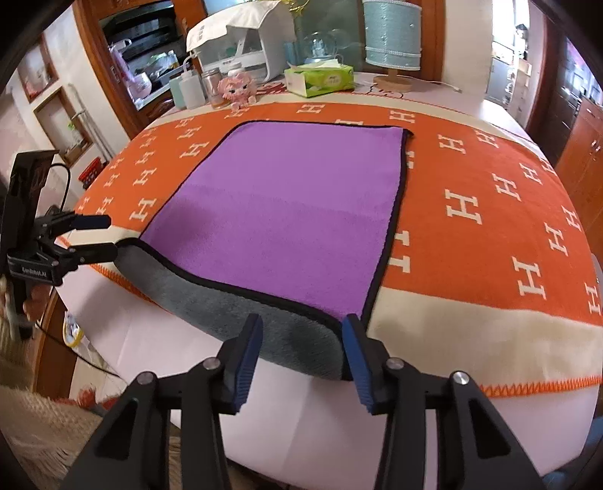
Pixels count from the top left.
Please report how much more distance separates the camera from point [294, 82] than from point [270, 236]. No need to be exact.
19 centimetres

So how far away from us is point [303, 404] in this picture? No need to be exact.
15 centimetres

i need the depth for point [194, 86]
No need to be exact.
48 centimetres

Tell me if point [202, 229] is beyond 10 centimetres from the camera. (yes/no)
yes

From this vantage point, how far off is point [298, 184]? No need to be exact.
26 centimetres

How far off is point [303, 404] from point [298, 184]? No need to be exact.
22 centimetres

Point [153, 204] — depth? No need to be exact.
30 centimetres

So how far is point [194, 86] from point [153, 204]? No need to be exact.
47 centimetres

